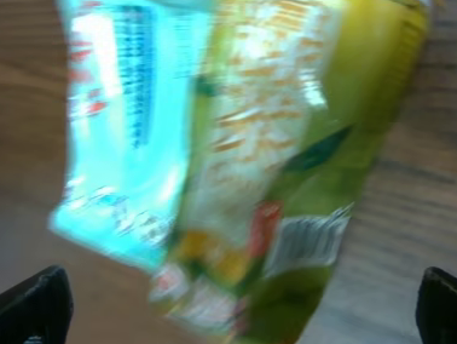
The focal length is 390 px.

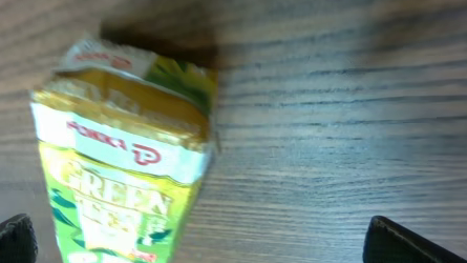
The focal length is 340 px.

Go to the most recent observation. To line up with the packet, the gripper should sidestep left.
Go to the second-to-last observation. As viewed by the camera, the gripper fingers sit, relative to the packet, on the left.
